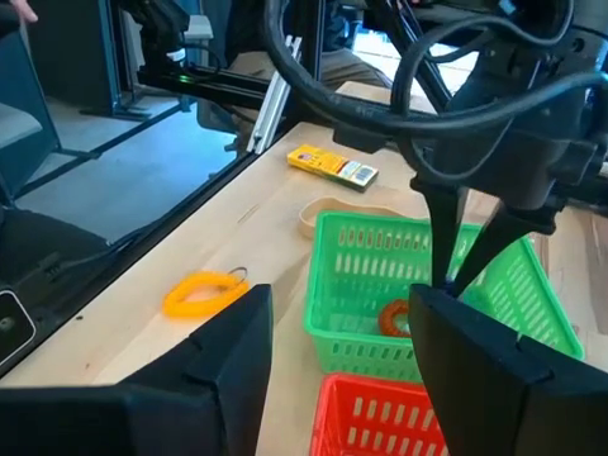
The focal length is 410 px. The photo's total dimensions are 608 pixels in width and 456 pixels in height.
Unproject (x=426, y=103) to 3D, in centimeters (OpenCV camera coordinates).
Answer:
(17.8, -18.2, 59.5)

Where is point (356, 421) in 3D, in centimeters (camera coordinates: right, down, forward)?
(2.7, 10.0, 21.2)

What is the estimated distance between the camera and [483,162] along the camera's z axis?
0.535ft

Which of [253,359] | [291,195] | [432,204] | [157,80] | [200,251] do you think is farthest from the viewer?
[157,80]

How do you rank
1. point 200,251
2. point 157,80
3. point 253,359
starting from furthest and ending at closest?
point 157,80 → point 200,251 → point 253,359

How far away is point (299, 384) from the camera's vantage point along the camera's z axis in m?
0.258

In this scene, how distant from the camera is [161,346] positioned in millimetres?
276

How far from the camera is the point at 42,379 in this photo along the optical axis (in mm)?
254

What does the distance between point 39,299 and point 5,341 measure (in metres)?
0.032

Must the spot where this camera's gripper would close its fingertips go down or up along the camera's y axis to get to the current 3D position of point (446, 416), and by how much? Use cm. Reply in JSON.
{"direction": "down", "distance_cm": 2.1}

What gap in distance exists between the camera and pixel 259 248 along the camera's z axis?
1.169 feet

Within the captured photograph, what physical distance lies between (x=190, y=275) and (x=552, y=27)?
271mm

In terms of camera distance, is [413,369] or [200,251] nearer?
[413,369]

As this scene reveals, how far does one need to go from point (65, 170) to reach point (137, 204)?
1.686 feet

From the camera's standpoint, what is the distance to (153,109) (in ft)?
8.743

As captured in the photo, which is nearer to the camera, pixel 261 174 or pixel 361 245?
pixel 361 245

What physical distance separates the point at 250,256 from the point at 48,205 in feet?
5.939

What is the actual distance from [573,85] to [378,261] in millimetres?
193

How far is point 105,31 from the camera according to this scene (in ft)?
7.846

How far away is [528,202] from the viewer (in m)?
0.164

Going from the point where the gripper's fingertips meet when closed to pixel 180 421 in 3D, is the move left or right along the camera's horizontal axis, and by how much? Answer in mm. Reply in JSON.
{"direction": "left", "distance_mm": 26}

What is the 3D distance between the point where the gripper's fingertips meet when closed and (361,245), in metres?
0.208

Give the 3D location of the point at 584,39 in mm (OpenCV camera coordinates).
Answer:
(119, -80, 171)

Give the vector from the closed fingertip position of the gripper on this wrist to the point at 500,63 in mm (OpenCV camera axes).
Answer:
(74, -90, 69)

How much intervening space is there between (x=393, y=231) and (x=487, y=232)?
8.5cm

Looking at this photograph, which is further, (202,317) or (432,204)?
(202,317)

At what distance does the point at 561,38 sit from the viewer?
0.560 feet
